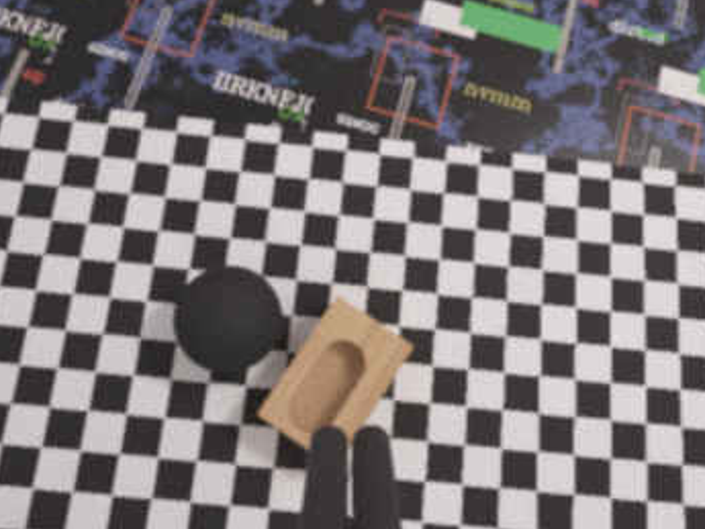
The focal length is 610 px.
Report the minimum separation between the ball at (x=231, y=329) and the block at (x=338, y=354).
Around 1.3 centimetres

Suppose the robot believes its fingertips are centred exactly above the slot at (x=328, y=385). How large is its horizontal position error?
Around 1.8 centimetres

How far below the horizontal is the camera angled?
Around 79 deg

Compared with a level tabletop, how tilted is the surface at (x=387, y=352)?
Around 0 deg

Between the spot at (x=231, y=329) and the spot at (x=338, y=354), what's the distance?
Around 6.2 centimetres

